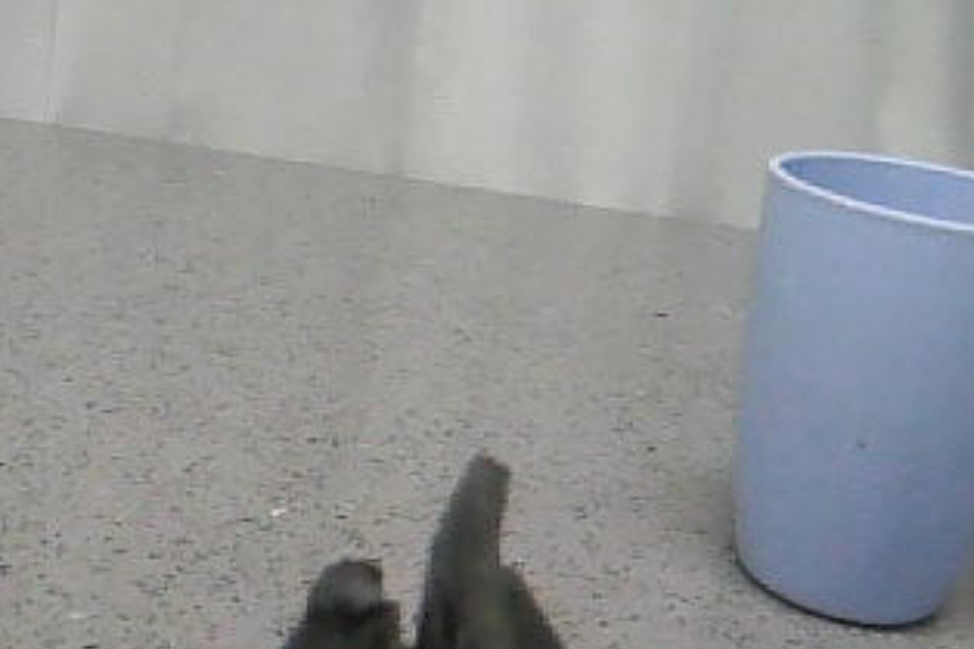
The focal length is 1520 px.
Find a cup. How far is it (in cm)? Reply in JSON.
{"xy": [904, 383], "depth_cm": 34.8}
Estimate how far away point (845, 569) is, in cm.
37.2
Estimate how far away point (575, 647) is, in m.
0.348
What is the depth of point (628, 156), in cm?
78.2
